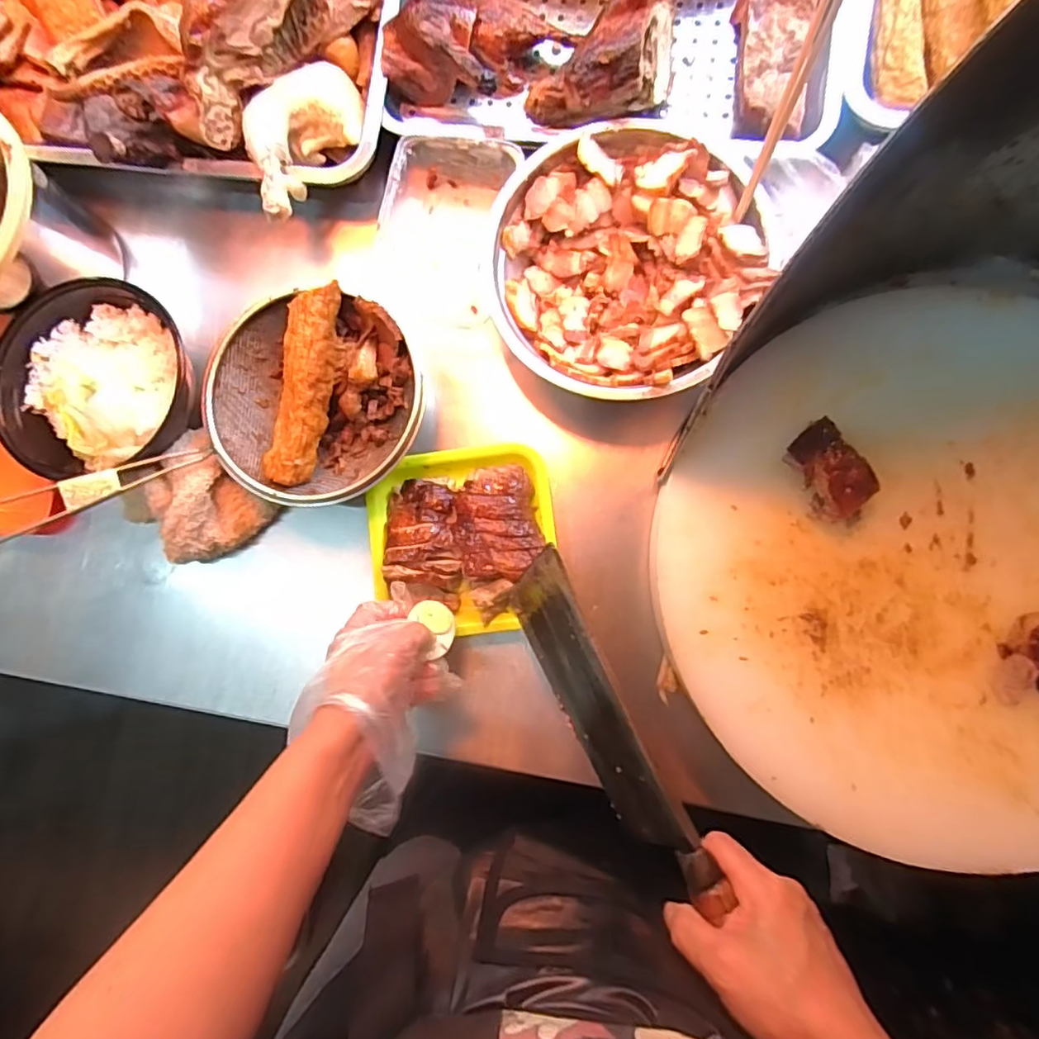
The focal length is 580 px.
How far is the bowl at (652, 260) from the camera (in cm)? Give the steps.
Opposite edges: (490, 272), (779, 272)
Actual size ≈ 22.8 cm
Size in pixels = 779 − 490 = 289 px
Depth = focal length × actual size / size in pixels = 580 × 22.8 / 289 = 45.8 cm
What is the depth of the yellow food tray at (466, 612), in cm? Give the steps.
Opposite edges: (460, 448), (460, 637)
Actual size ≈ 15.6 cm
Size in pixels = 637 − 448 = 189 px
Depth = focal length × actual size / size in pixels = 580 × 15.6 / 189 = 47.9 cm
